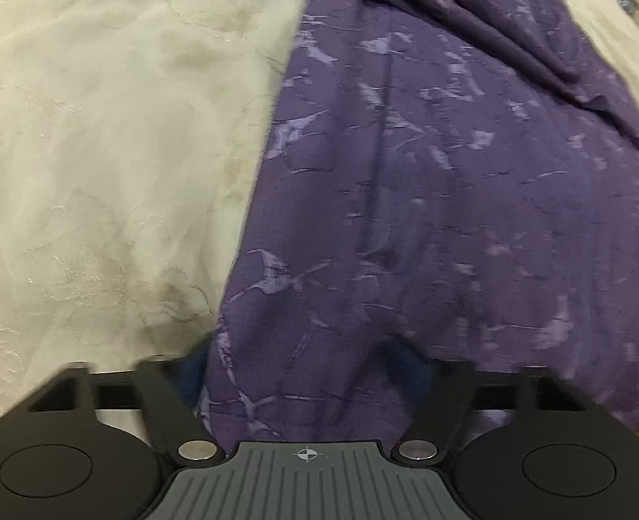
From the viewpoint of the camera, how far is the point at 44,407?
0.219ft

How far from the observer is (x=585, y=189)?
20.3 cm

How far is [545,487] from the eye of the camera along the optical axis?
45 millimetres

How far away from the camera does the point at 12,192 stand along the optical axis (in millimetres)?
125

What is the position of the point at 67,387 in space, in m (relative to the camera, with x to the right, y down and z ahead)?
(-0.065, 0.033, 0.076)

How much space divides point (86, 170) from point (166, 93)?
0.184 feet

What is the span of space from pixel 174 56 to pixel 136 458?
0.630ft

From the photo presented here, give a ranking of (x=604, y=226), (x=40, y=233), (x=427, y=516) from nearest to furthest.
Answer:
(x=427, y=516)
(x=40, y=233)
(x=604, y=226)

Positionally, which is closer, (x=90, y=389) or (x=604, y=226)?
(x=90, y=389)

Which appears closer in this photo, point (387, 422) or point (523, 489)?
point (523, 489)

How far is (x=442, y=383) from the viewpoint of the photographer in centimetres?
8.5

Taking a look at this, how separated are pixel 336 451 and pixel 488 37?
292 mm

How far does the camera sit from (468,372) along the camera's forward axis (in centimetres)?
9.0

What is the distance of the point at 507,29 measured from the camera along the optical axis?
238 mm

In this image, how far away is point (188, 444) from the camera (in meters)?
0.061

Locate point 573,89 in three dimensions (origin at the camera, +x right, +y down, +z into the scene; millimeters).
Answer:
(231, -152, 252)

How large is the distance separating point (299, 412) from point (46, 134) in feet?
0.567

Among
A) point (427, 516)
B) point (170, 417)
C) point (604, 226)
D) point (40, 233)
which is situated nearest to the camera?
point (427, 516)

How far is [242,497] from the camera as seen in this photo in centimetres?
4.8

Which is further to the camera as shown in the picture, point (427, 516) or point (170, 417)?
point (170, 417)

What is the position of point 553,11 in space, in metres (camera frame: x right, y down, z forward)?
(0.273, -0.285, 0.292)

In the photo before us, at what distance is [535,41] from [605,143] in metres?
0.107

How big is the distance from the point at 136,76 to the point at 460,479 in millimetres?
209
